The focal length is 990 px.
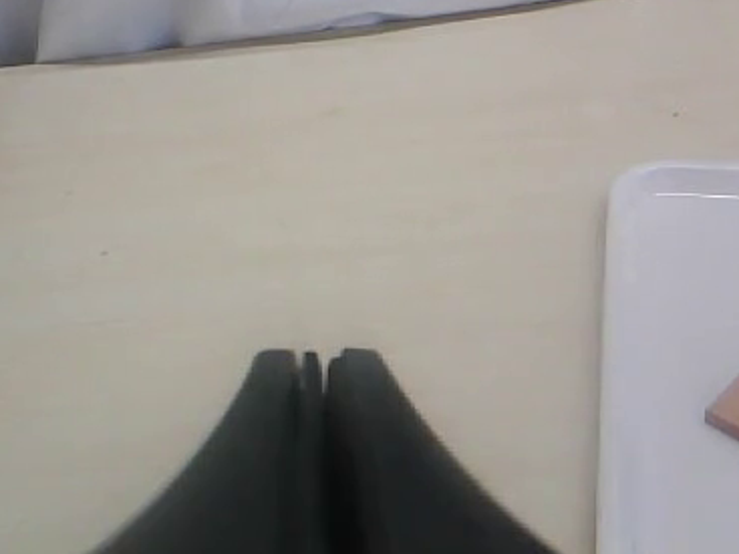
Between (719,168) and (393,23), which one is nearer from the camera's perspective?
(719,168)

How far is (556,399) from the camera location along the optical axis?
0.375m

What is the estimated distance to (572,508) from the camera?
33.5cm

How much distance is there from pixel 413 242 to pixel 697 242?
0.124 metres

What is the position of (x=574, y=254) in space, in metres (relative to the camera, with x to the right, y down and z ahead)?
(0.091, -0.010, 0.442)

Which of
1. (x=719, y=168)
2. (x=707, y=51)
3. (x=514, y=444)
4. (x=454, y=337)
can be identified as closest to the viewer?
(x=514, y=444)

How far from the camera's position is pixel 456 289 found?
433 mm

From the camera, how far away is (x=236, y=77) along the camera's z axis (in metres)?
0.617

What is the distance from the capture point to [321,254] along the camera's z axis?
1.518 ft

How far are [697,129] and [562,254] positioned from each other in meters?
0.125

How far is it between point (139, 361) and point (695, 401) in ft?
0.717

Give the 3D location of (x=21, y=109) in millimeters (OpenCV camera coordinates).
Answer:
(-220, -105, 613)

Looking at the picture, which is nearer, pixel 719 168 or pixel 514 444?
pixel 514 444

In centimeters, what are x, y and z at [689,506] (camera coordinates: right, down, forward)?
(10.1, 7.2, 32.7)

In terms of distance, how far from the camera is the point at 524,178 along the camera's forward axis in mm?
495

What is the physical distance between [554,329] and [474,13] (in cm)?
31.5

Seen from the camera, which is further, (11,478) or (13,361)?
(13,361)

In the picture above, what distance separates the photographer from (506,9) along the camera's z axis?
652mm

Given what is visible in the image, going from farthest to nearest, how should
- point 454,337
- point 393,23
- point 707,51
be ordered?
point 393,23 > point 707,51 > point 454,337

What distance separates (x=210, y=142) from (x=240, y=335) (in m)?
0.172

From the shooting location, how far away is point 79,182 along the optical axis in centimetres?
53.8

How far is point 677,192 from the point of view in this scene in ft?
1.522

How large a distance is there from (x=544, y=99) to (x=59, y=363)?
30.0 centimetres
